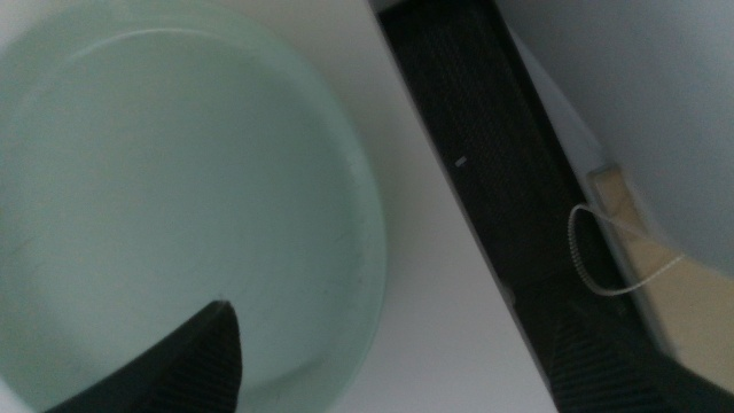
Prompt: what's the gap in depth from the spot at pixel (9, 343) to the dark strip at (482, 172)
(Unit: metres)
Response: 0.734

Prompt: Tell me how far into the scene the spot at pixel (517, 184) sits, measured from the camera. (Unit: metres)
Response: 0.969

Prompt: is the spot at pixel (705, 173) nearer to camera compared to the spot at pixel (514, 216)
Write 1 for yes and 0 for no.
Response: 1

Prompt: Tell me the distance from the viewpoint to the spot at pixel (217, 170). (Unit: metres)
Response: 0.220

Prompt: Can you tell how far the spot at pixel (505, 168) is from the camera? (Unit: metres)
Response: 0.969

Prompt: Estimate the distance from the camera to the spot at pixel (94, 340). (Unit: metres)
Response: 0.242

